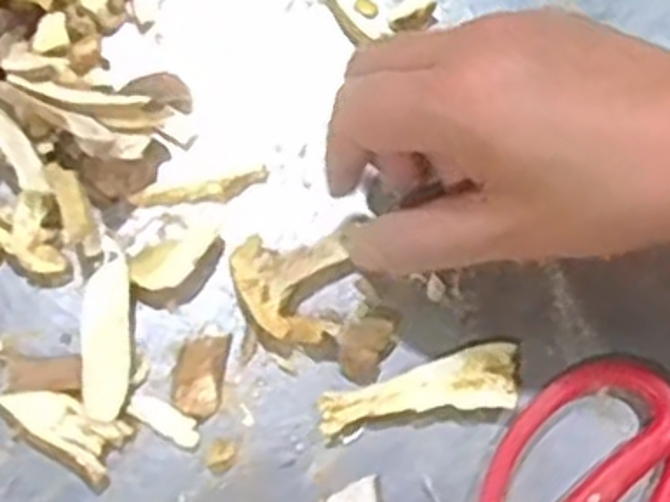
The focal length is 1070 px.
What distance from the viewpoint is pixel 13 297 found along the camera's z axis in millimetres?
394

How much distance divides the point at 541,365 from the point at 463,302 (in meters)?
0.036

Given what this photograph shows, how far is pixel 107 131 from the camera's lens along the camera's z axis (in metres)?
0.391

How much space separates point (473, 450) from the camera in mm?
371

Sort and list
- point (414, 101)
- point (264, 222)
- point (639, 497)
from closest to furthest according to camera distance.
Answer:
point (414, 101) < point (639, 497) < point (264, 222)

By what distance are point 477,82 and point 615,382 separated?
0.407 feet

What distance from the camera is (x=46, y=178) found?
395mm

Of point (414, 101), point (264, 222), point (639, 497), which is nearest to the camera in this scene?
point (414, 101)

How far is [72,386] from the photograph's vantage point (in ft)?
1.235

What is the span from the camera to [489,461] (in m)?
0.370

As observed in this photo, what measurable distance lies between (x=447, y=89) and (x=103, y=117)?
14.1 cm

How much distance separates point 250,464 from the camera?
1.218 feet

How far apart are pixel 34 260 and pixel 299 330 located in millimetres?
100

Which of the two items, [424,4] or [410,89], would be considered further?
[424,4]

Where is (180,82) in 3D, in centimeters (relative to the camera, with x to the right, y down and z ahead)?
(-6.0, -6.6, 42.0)

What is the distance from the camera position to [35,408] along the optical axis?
1.228 ft

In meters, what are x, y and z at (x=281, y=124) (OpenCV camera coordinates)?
(-0.020, -0.049, 0.413)

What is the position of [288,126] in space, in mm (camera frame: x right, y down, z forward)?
(-18, -48, 413)

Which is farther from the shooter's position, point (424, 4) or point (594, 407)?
point (424, 4)

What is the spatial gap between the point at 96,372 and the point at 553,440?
162 mm

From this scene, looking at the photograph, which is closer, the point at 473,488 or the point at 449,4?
the point at 473,488

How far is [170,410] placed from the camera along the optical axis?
0.378 meters

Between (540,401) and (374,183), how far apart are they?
0.335ft
